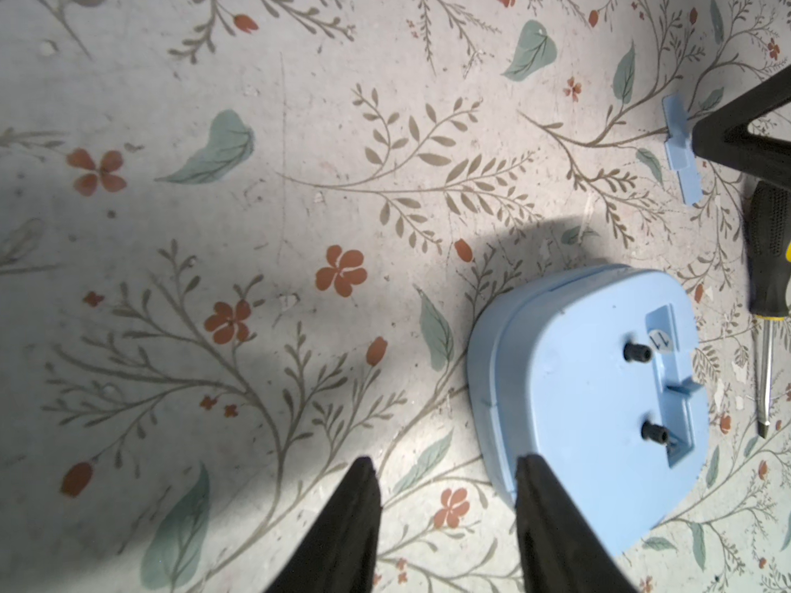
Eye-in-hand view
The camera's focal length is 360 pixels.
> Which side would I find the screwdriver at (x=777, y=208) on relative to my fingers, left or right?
right
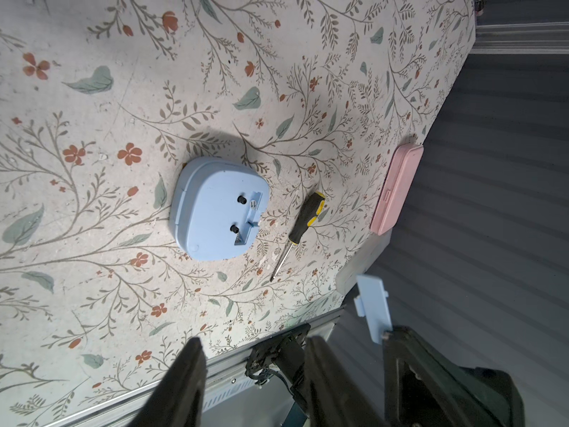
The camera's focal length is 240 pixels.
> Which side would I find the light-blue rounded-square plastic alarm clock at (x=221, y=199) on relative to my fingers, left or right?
left
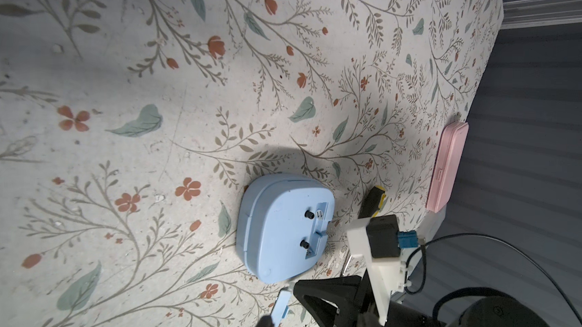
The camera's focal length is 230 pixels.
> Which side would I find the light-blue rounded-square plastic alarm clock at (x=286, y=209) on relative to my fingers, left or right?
left
